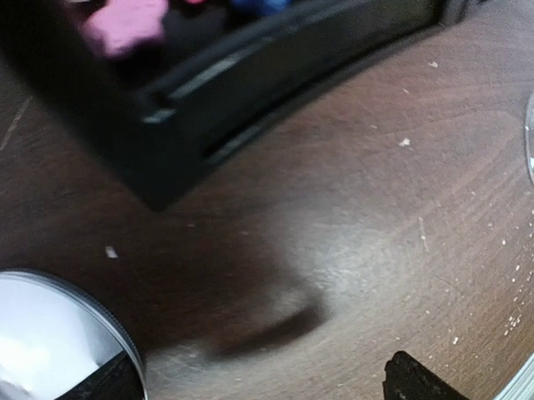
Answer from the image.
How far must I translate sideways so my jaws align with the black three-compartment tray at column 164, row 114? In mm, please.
17 millimetres to the left
